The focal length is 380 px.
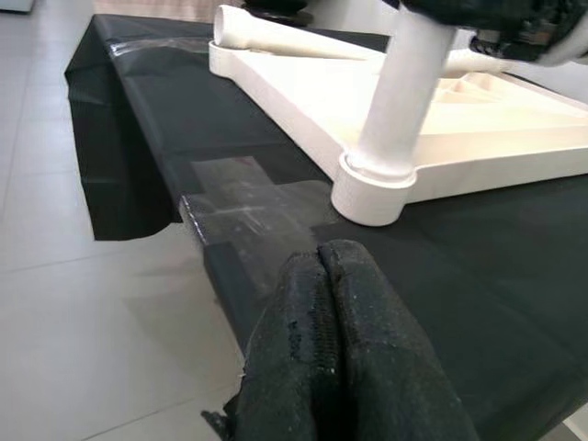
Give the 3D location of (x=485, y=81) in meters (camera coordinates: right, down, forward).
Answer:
(0.308, -0.237, 0.620)

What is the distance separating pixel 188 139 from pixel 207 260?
147 mm

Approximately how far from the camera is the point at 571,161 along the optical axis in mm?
376

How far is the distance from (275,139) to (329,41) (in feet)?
0.80

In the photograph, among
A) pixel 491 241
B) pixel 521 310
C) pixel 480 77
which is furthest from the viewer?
pixel 480 77

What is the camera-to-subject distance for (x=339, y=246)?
0.09 metres

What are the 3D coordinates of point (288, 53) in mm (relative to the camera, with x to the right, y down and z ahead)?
(-15, -225, 495)

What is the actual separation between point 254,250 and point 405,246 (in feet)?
0.34

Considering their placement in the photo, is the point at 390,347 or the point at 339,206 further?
the point at 339,206

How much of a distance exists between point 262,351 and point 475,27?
0.20 m

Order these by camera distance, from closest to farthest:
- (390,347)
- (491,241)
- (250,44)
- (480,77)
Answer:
1. (390,347)
2. (491,241)
3. (250,44)
4. (480,77)

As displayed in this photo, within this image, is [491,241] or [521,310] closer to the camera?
[521,310]

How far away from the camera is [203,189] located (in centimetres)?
26.7

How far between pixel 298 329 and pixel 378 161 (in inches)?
7.84

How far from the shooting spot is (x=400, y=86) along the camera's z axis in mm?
220

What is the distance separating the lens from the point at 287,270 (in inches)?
3.28

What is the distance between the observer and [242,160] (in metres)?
0.31

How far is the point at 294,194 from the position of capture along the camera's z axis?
0.935 feet

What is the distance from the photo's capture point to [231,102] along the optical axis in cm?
41.0

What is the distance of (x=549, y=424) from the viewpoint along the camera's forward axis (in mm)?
201

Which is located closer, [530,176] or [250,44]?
[530,176]

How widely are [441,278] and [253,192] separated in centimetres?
14.2

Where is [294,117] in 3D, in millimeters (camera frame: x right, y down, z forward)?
(-5, -98, 347)
